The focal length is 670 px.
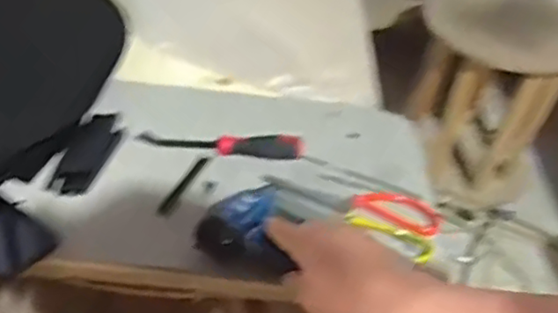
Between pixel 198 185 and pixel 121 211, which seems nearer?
pixel 121 211

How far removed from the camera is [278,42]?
100.9 centimetres

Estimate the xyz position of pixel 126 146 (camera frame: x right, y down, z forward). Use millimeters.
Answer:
(-186, -13, 809)

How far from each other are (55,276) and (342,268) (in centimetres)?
31.2

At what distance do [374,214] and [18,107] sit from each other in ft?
1.875

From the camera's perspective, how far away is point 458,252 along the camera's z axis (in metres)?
1.361

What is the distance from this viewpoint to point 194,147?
0.828 m

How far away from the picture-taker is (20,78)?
3.321 ft

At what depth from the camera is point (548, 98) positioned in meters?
1.297

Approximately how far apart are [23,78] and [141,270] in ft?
1.560

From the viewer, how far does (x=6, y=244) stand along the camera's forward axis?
0.702 metres

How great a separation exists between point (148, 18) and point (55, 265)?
0.460 m

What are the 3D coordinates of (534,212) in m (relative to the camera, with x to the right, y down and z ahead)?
(0.548, 0.125, 1.547)

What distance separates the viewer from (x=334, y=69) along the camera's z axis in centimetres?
95.9

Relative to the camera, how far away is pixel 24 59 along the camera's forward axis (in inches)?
40.27

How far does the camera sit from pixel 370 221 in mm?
781

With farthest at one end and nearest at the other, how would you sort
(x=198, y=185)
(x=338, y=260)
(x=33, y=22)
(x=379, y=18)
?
(x=379, y=18) > (x=33, y=22) > (x=198, y=185) > (x=338, y=260)

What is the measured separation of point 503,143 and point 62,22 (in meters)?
0.900

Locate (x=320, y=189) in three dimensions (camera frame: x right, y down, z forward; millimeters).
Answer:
(49, 41, 828)

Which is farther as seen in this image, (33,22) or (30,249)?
(33,22)

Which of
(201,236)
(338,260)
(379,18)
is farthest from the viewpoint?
(379,18)

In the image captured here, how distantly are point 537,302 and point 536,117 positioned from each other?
0.901 meters

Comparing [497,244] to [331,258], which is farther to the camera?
[497,244]
